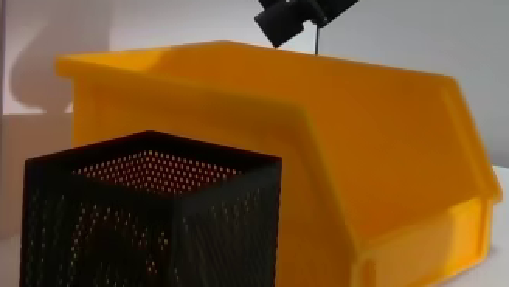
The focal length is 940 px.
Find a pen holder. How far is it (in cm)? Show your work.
Position in the image: (152, 227)
Edges: (22, 247), (275, 260)
Apparent size = sqrt((275 - 22)^2 + (260 - 247)^2) = 253 px
Actual size ≈ 9.6 cm
Distance from the camera = focal length * actual size / apparent size = 940 * 9.6 / 253 = 35.7 cm
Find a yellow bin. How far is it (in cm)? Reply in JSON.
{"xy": [391, 188], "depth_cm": 54.9}
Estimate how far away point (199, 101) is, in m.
0.469
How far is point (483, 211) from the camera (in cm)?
51.4
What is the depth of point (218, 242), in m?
0.348
